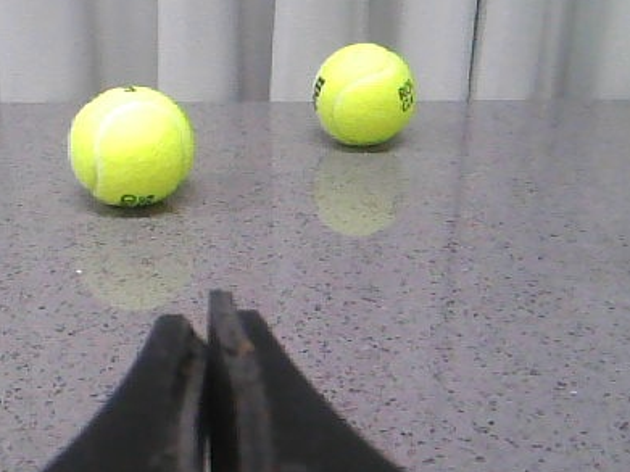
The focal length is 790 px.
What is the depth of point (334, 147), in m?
0.558
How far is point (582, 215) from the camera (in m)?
0.429
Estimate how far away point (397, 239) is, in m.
0.410
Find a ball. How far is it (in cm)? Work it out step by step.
Position in the image: (366, 82)
Edge pixels: (313, 95), (414, 95)
Size in the image = 414 - 313 = 101 px
Physical size ≈ 6.8 cm
Depth = focal length · physical size / size in the image = 790 · 6.8 / 101 = 53.2 cm
